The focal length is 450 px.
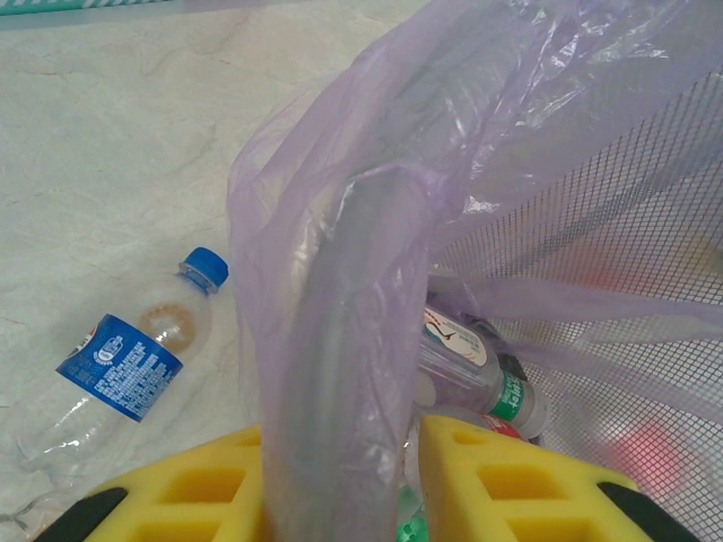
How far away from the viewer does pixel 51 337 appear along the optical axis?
0.291 metres

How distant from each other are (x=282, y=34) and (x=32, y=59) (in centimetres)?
20.7

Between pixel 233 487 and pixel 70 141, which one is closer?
pixel 233 487

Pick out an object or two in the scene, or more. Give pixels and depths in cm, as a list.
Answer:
- blue-labelled bottle [119, 367]: 24.7 cm

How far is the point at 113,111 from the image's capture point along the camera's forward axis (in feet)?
1.144

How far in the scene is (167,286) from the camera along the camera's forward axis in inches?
12.66

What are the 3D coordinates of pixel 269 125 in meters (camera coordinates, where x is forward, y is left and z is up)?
(0.378, 0.073, 0.125)

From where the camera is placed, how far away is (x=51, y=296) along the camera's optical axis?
0.298 m

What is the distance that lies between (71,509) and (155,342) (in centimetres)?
21.8

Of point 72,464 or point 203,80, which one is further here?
point 203,80

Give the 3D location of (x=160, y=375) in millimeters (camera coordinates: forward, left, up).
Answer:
(262, 115, -61)

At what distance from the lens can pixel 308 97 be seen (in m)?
0.401

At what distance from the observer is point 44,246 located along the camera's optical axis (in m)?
0.306

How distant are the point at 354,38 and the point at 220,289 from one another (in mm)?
289

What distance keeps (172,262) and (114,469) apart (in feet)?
0.467

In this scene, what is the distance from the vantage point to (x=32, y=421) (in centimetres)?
27.5

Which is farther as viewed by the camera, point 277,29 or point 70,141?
point 277,29

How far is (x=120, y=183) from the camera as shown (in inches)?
13.14
